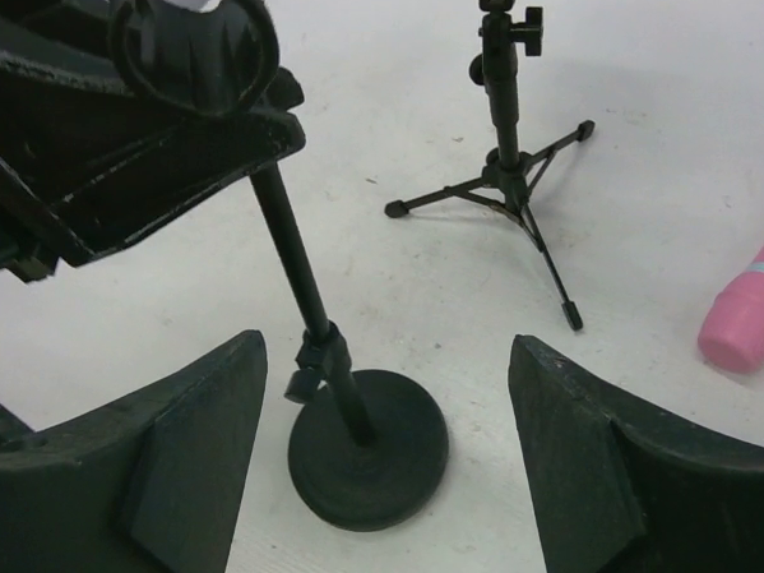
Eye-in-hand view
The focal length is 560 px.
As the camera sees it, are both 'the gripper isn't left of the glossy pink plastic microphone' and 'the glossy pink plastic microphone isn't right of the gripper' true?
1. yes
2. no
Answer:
2.
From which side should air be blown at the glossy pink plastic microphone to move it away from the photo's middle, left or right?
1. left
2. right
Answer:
1.
